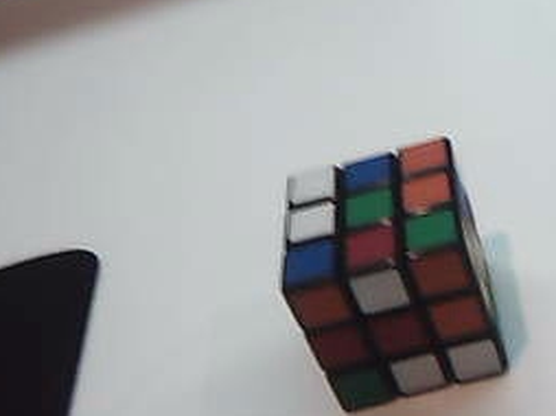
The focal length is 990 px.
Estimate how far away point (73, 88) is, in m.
0.584
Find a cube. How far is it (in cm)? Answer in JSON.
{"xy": [384, 283], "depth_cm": 29.4}
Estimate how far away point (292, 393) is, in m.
0.346
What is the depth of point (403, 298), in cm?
29.8
